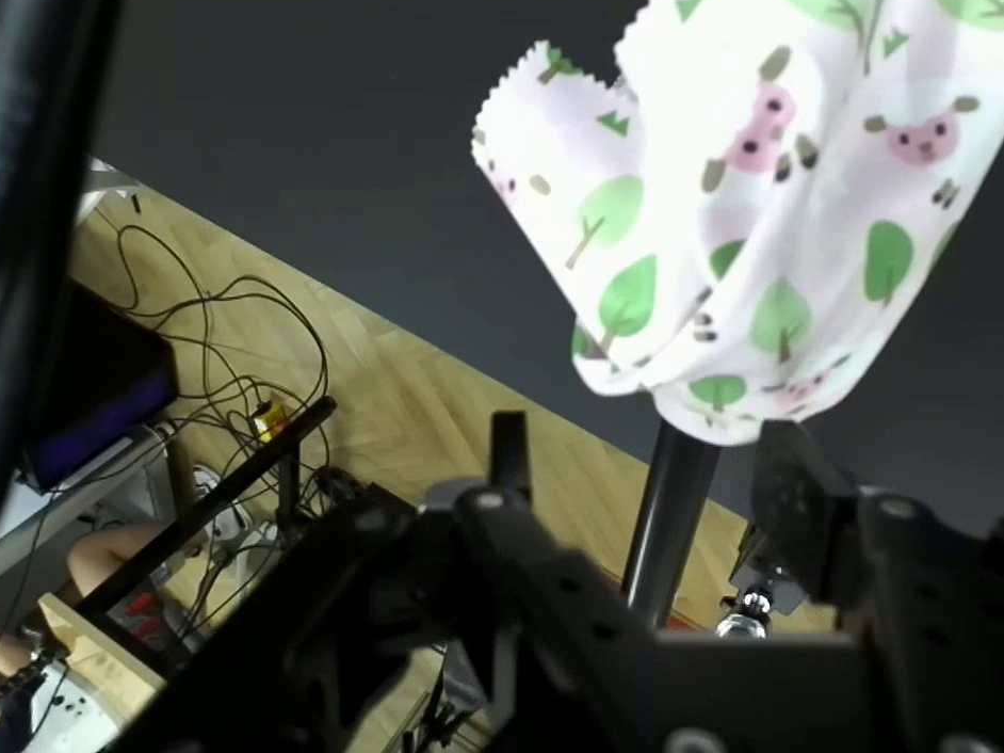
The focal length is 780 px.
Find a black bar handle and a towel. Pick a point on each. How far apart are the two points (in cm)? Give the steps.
Black bar handle: pixel (670, 517), depth: about 26.4 cm
Towel: pixel (766, 220), depth: about 14.9 cm
Difference across the image: about 7.8 cm
Depth difference = 26.4 - 14.9 = 11.5 cm
Distance = sqrt(difference across the image^2 + depth difference^2) = sqrt(7.8^2 + 11.5^2) = 13.9 cm
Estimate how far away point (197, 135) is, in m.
0.608
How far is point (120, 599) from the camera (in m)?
1.701
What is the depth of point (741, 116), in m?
0.144
